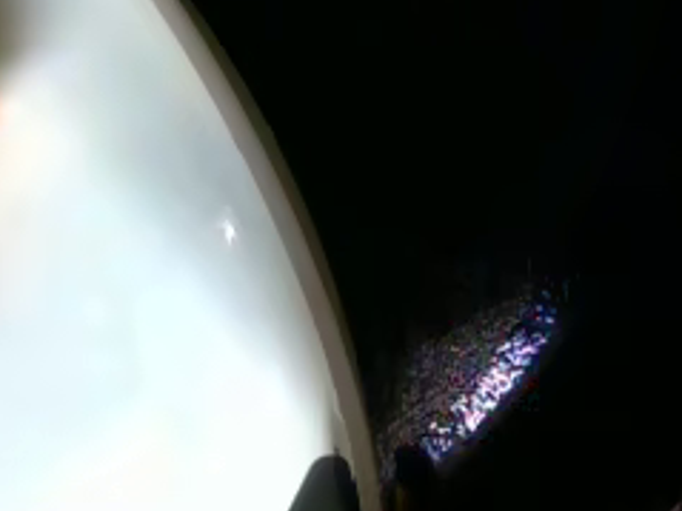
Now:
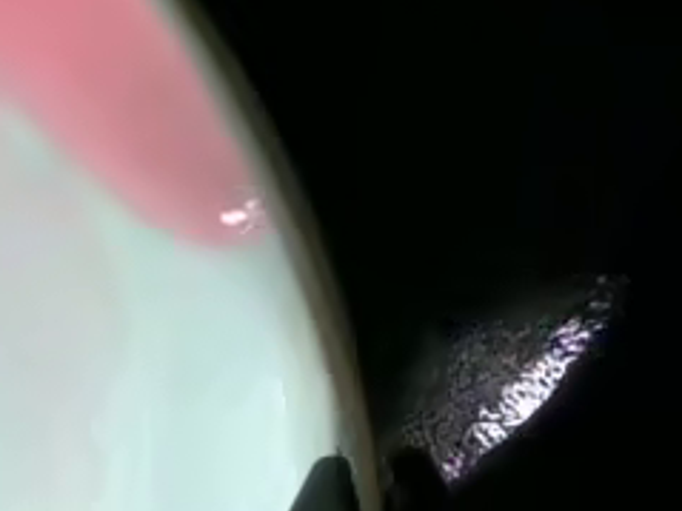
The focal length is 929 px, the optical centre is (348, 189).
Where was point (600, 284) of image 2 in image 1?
[540, 308]
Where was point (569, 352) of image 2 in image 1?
[511, 374]
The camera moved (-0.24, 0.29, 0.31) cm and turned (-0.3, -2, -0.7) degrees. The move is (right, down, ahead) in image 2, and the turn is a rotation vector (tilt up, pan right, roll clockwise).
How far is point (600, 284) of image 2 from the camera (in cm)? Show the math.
In image 1: (540, 308)
Lens distortion: small
Without the rotation = (540, 308) rotated by (0.3, 2, 0.7) degrees = (572, 307)
Disparity in x = 572 - 600 = -28 px
Pixels from centre = 572 - 348 = 224 px
Depth = (focal length * move right - pixels from centre * move ahead) / disparity = (929 * (-0.24) - 224 * 0.31) / (-28) = (-222.96 - 69.44) / (-28) = -292.4 / (-28) = 10.4 cm
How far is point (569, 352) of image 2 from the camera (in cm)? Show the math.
In image 1: (511, 374)
Lens distortion: small
Without the rotation = (511, 374) rotated by (0.3, 2, 0.7) degrees = (542, 372)
Disparity in x = 542 - 569 = -27 px
Pixels from centre = 542 - 348 = 194 px
Depth = (focal length * move right - pixels from centre * move ahead) / disparity = (929 * (-0.24) - 194 * 0.31) / (-27) = (-222.96 - 60.14) / (-27) = -283.1 / (-27) = 10.5 cm
